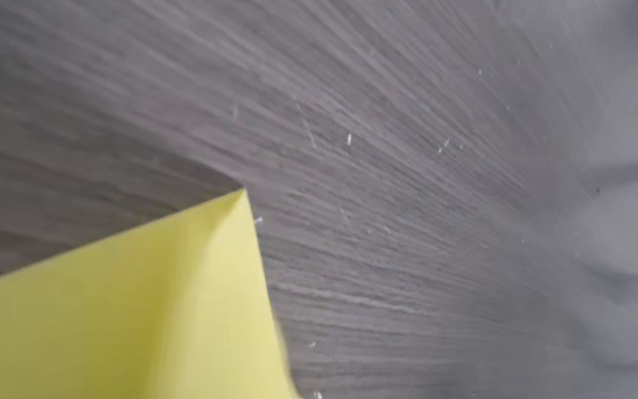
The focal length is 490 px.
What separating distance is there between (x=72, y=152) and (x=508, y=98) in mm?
205

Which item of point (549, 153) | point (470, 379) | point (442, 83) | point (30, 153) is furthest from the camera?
point (549, 153)

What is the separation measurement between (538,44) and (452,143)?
0.108 metres

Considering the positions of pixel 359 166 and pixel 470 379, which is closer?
pixel 359 166

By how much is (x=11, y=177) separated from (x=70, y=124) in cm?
1.3

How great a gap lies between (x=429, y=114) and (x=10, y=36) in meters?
0.137

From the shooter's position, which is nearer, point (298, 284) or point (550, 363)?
point (298, 284)

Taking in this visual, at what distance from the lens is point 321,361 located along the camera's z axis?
136 mm

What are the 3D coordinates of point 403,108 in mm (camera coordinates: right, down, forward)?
(27, -27, 168)

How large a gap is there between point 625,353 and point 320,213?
1.554 ft

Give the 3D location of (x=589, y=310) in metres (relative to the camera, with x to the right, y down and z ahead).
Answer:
(0.199, 0.079, 0.371)

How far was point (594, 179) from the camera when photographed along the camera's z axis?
36.6 centimetres

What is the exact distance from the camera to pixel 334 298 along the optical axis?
140 mm

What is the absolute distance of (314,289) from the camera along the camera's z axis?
5.28 inches

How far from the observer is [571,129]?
12.48 inches

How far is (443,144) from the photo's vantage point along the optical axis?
19.0 centimetres

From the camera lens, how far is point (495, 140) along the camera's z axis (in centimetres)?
22.8

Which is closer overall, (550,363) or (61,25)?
(61,25)

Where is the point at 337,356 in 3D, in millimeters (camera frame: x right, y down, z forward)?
(5, 44, 141)

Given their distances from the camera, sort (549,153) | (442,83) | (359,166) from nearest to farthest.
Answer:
(359,166), (442,83), (549,153)

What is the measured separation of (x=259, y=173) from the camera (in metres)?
0.118

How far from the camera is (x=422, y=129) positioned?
0.581ft

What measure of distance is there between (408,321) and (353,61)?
0.277 ft
